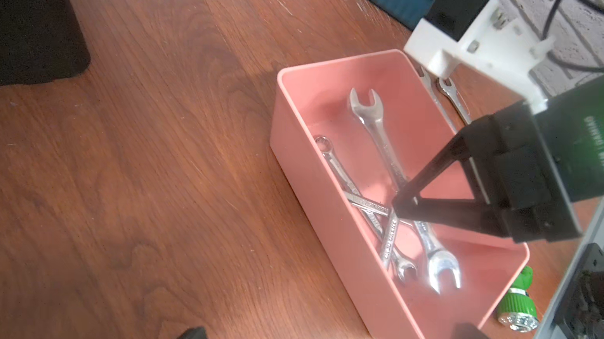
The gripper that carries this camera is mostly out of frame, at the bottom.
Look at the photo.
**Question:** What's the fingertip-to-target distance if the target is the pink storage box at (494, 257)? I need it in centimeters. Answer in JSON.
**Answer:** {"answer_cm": 22.6}

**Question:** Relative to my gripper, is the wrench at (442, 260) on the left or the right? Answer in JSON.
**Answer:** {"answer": "right"}

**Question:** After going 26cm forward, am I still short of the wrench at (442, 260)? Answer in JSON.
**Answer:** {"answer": false}

